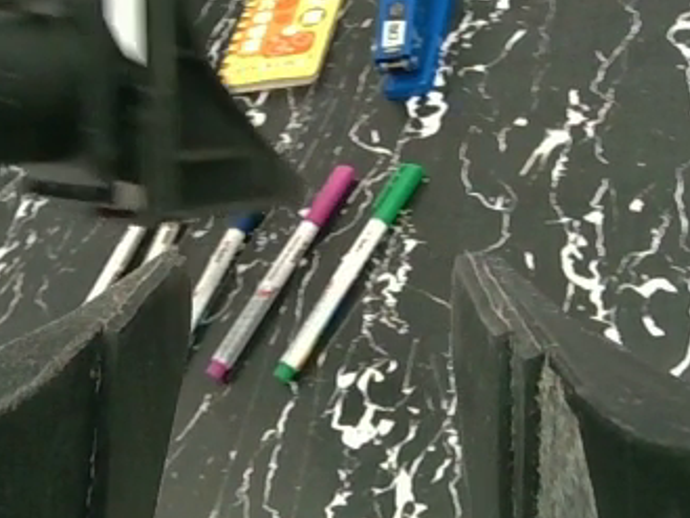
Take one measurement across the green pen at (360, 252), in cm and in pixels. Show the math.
True size ≈ 14.0 cm
Edges: (279, 379), (417, 164)
Apparent size = √((417 − 279)² + (379 − 164)²) = 255 px
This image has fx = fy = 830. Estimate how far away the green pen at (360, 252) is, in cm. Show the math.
Depth = focal length × true size / apparent size = 830 × 14.0 / 255 = 45.6 cm
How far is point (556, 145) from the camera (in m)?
0.45
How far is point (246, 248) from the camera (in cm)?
48.8
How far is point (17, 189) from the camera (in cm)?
61.5
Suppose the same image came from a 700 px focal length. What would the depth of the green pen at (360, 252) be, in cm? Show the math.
Depth = focal length × true size / apparent size = 700 × 14.0 / 255 = 38.4 cm
